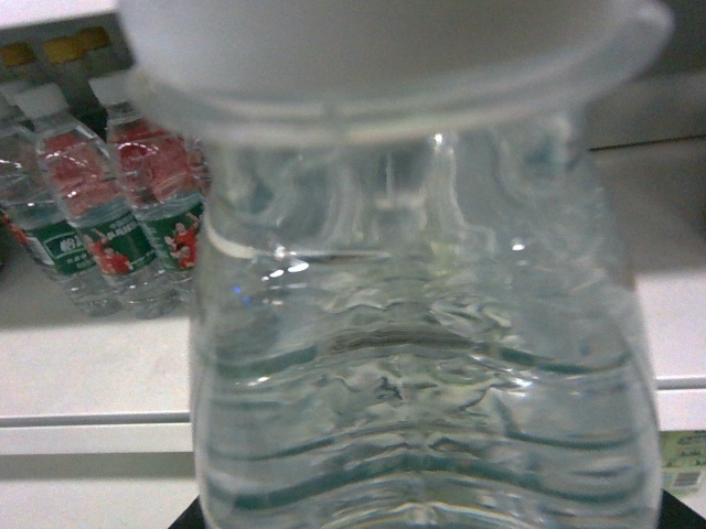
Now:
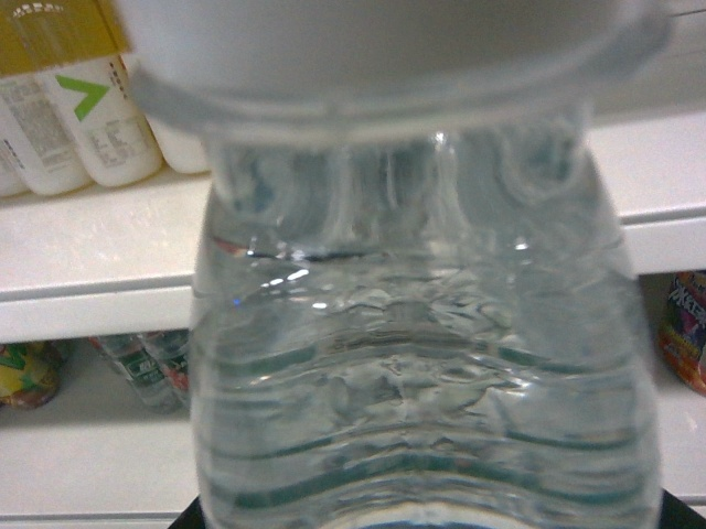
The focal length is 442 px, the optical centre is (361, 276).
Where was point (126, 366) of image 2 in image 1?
[44, 243]
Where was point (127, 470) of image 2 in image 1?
[43, 372]
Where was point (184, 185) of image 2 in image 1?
out of view
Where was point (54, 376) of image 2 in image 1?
out of view
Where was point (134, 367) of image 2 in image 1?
[53, 245]
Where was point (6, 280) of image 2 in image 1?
out of view
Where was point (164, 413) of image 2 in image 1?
[99, 315]
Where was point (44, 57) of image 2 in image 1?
out of view
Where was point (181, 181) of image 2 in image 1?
out of view
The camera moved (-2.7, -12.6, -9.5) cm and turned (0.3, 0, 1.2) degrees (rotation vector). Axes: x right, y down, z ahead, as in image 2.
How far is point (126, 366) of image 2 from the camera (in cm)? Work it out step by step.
Same point in image 1: (44, 243)
Lens distortion: small
Corrected for the turn = (44, 243) rotated by (-0.3, 0, -1.2) degrees = (44, 252)
Shift in y = 252 − 366 = -114 px
Pixels from centre = 252 − 276 = -24 px
Depth = (focal length × move down − pixels from centre × move ahead) / shift = (442 × (-12.6) − (-24) × (-9.5)) / (-114) = (-5569.2 − 228) / (-114) = -5797.2 / (-114) = 50.9 cm
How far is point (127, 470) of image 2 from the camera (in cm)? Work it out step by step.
Same point in image 1: (43, 372)
Lens distortion: small
Corrected for the turn = (43, 372) rotated by (-0.3, 0, -1.2) degrees = (45, 381)
Shift in y = 381 − 470 = -89 px
Pixels from centre = 381 − 276 = 105 px
Depth = (focal length × move down − pixels from centre × move ahead) / shift = (442 × (-12.6) − 105 × (-9.5)) / (-89) = (-5569.2 − (-997.5)) / (-89) = -4571.7 / (-89) = 51.4 cm
